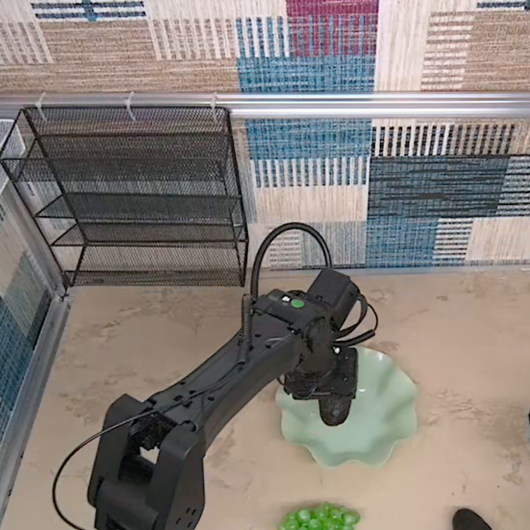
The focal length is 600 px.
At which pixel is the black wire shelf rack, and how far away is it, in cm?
(150, 195), 112.3 cm
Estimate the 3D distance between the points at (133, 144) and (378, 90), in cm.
42.8
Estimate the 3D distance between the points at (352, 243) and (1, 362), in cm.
68.7
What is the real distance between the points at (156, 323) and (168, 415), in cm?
65.7
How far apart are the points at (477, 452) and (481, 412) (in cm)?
7.2
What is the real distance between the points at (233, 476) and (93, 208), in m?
0.578
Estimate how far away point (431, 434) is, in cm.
99.0
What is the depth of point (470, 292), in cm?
120.3
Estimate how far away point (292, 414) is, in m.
0.959
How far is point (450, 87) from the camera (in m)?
0.973
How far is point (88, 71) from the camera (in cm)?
92.9
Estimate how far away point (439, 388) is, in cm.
105.1
